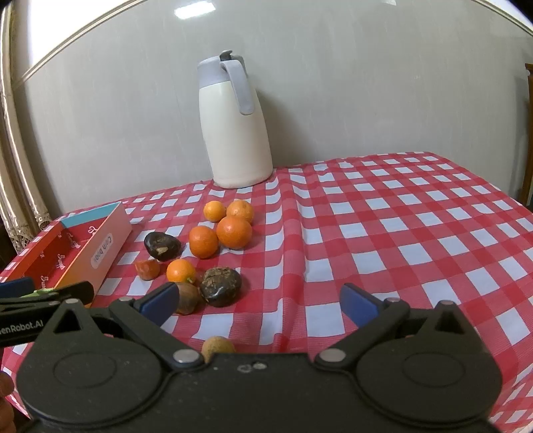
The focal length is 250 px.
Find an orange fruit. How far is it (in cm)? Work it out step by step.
Location: (234, 230)
Endpoints: (218, 224), (250, 240)
Apparent span = √((250 − 218)² + (240 − 224)²) = 36 px
Actual span ≈ 4.3 cm
Distance = focal length × actual span / apparent span = 250 × 4.3 / 36 = 29.9 cm
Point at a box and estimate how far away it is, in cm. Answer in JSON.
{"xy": [71, 245], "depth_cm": 39.9}
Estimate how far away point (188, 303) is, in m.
0.211
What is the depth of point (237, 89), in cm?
36.0
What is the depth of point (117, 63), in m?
0.465
